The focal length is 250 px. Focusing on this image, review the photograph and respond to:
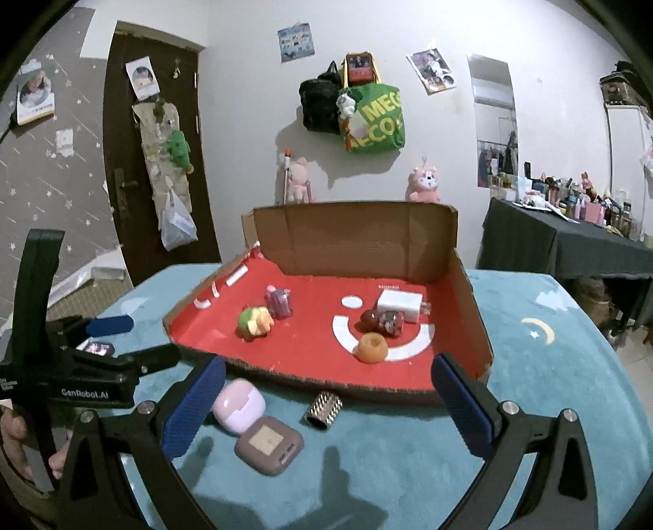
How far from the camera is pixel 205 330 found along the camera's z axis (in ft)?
1.03

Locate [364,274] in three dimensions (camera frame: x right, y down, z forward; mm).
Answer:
(66, -16, 442)

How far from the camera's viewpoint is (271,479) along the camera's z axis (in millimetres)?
154

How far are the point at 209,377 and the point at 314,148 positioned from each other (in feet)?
4.80

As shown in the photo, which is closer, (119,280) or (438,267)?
(438,267)

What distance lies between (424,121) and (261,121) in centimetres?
95.9

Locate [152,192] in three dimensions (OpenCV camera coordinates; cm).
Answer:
(-94.4, -49.1, 104.3)

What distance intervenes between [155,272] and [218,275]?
1.07 metres

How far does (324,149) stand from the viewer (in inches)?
50.85

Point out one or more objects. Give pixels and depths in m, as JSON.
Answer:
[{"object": "cardboard tray", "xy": [465, 286], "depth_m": 0.262}, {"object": "pink case", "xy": [239, 410], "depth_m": 0.191}]

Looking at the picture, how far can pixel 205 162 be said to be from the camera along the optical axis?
1441mm

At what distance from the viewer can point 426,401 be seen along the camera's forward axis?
0.631ft

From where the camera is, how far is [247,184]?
1478 millimetres

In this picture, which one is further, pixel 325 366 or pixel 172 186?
pixel 172 186

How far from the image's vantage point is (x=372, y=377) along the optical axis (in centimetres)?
24.8

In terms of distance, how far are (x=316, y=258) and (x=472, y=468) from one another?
0.40 metres

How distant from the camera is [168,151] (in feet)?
3.46

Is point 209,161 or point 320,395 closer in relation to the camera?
point 320,395
